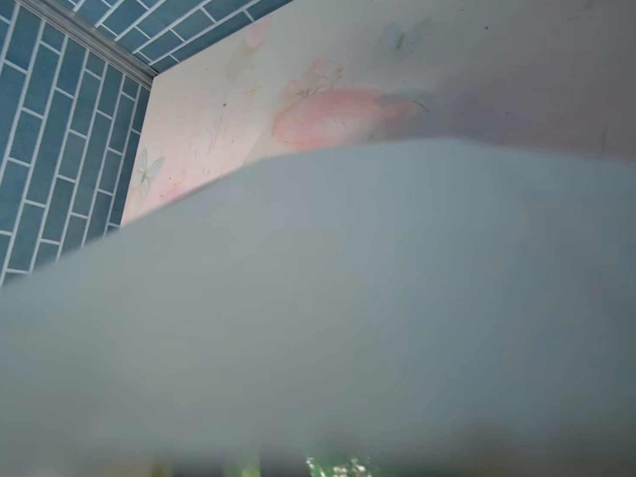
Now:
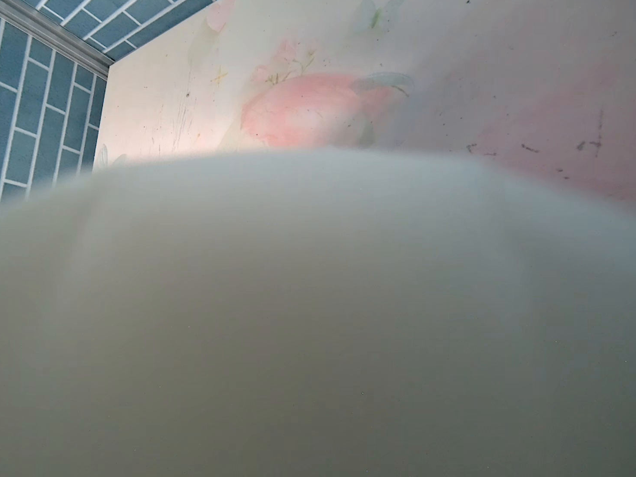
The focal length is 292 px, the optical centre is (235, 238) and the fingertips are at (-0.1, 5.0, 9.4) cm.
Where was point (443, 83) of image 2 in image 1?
[460, 100]
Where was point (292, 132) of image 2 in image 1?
[318, 140]
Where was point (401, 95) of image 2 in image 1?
[420, 109]
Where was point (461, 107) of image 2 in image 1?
[475, 121]
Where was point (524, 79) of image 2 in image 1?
[535, 97]
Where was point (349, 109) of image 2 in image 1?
[372, 120]
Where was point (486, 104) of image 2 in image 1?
[498, 119]
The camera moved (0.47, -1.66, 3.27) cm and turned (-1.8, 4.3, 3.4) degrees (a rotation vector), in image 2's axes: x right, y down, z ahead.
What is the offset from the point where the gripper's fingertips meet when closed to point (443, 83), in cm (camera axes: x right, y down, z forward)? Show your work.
Same point in image 1: (460, 100)
Lens distortion: small
Corrected for the turn = (460, 100) rotated by (1.8, -4.3, -3.4) degrees = (422, 84)
Disparity in x = 422 - 443 = -21 px
Pixels from centre = 422 - 235 = 187 px
Depth = (focal length × move right - pixels from centre × move ahead) / disparity = (292 × 0.47 - 187 × 3.27) / (-21) = (137.24 - 611.49) / (-21) = -474.25 / (-21) = 22.6 cm
Right of the camera ≈ 16.1 cm
Down from the camera ≈ -11.3 cm
Offset = (right, down, depth) - fingertips = (16.1, -11.3, 22.6) - (-0.1, 5.0, 9.4) = (16.2, -16.3, 13.2) cm
Would closing now pinch that exact spot? no
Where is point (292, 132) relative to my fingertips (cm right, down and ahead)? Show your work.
Same point in image 1: (318, 140)
Lens distortion: small
Corrected for the turn = (318, 140) rotated by (1.8, -4.3, -3.4) degrees = (289, 127)
Disparity in y = 127 - 132 = -5 px, too small to triangulate
Depth ≈ 30.7 cm
Right of the camera ≈ 6.0 cm
Down from the camera ≈ -10.4 cm
Offset = (right, down, depth) - fingertips = (6.0, -10.4, 30.7) - (-0.1, 5.0, 9.4) = (6.1, -15.4, 21.3) cm
Would closing now pinch that exact spot? no
